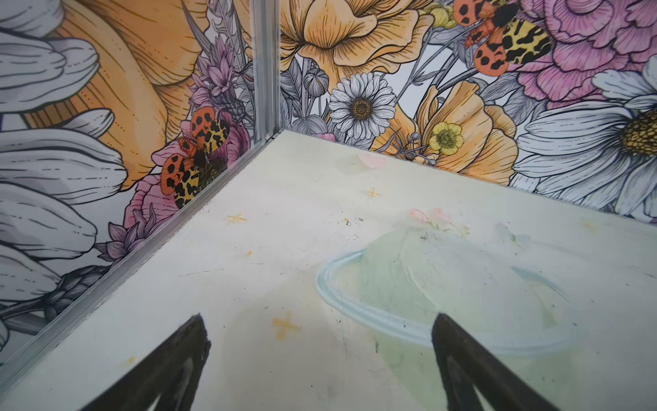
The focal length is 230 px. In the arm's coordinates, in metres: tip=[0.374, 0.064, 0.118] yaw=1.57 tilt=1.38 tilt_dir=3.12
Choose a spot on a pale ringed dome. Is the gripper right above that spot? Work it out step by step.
Pale ringed dome: pixel (443, 295)
Spot straight below the gripper: (302, 408)
Offset right in the picture: about 0.141 m
Offset up in the picture: about 0.084 m
Picture right, in the arm's axes = (cos(yaw), sin(yaw)) = (cos(1.57), sin(1.57)) = (0.001, 1.000)
Picture up, in the arm's axes = (-sin(yaw), cos(yaw)) = (-1.000, 0.001)
Move = offset right * picture right + offset up * picture up = 0.141 * (0.001, 1.000) + 0.084 * (-1.000, 0.001) = (-0.084, 0.141) m
Target = tip + move = (0.374, 0.064) + (-0.084, 0.141) = (0.290, 0.205) m
Distance to move = sqrt((-0.084)^2 + 0.141^2) = 0.164 m
Lined up (within 0.02 m)? 0.164 >= 0.02, so no
